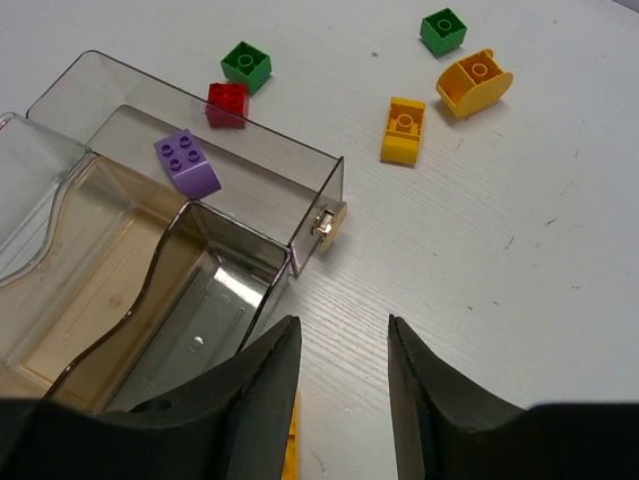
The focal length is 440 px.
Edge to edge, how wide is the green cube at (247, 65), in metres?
approx. 0.040 metres
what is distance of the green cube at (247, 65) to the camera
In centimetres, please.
approx. 40.8 centimetres
